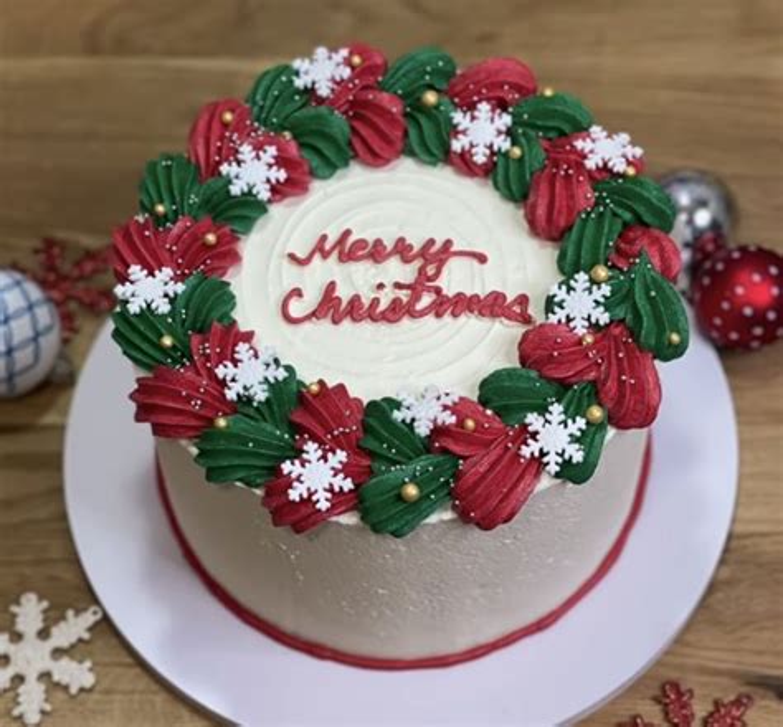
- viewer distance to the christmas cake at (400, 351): 76.0 cm
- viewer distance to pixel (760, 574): 84.6 cm
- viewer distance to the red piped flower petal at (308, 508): 72.6 cm
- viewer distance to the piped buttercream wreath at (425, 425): 73.1 cm
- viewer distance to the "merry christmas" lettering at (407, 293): 77.5 cm
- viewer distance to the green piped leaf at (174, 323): 76.4 cm
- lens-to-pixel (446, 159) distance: 81.0 cm
